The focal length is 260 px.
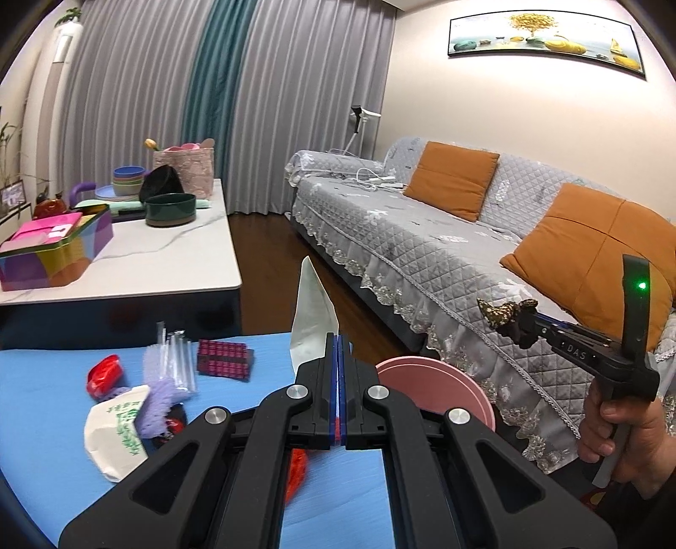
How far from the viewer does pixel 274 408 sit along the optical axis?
0.225 ft

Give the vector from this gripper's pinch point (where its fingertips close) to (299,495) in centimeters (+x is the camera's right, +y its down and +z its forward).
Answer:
(-3.9, 18.9, 6.2)

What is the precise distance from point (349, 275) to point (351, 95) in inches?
70.65

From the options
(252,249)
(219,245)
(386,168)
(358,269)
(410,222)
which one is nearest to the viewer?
(219,245)

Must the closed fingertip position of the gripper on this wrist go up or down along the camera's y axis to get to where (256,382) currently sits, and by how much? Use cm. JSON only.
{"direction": "down", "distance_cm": 11.1}

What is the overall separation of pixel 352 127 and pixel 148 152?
1738 mm

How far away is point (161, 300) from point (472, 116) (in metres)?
1.76

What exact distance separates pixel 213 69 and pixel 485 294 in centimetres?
220.5

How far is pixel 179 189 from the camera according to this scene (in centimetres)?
61.1

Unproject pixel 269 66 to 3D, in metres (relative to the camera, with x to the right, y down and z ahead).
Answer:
(-0.553, -1.671, 1.531)

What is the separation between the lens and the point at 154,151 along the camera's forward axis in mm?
622

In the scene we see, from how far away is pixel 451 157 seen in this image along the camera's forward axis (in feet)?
4.02

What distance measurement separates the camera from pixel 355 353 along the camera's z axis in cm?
85.3

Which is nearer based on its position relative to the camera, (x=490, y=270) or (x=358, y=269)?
(x=490, y=270)

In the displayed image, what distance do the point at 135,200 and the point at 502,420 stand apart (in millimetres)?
1178

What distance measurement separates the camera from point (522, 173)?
3.183 ft

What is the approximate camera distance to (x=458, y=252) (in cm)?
64.2

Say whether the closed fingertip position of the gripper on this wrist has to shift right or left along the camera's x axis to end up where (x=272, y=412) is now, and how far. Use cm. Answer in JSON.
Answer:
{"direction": "left", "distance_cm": 1.9}

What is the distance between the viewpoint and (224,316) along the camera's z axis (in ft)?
1.17

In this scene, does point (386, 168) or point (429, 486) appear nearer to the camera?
point (429, 486)

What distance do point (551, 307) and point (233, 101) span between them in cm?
221.7

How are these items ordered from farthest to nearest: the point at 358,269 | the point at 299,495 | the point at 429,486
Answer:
1. the point at 358,269
2. the point at 299,495
3. the point at 429,486

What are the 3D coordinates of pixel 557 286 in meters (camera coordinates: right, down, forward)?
(0.500, 0.025, 0.437)

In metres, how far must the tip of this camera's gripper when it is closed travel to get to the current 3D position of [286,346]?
0.29

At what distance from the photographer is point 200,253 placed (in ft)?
1.37

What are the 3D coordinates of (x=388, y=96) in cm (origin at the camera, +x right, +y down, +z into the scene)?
(46.0, -165.6, 196.8)

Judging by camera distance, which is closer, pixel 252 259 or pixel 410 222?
pixel 410 222
